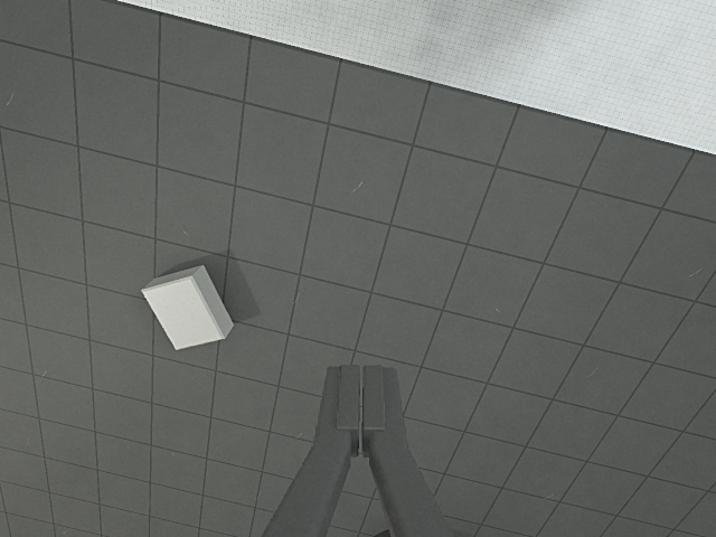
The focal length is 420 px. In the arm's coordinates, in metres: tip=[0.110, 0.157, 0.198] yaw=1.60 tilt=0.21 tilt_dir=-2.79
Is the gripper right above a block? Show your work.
Block: pixel (188, 308)
Where the gripper would land: (377, 253)
Offset right in the picture ≈ -0.116 m
Offset up in the picture ≈ -0.034 m
Picture right, in the arm's axes = (cos(yaw), sin(yaw)) = (cos(1.60), sin(1.60)) = (-0.029, 1.000)
Picture up, in the arm's axes = (-sin(yaw), cos(yaw)) = (-1.000, -0.029)
Move = offset right · picture right + offset up · picture up = -0.116 · (-0.029, 1.000) + (-0.034) · (-1.000, -0.029) = (0.037, -0.115) m
New position = tip + move = (0.110, 0.157) + (0.037, -0.115) = (0.147, 0.042) m
Distance to move = √(0.037² + (-0.115)²) = 0.121 m
Lined up (within 0.02 m)? 0.121 ≥ 0.02, so no
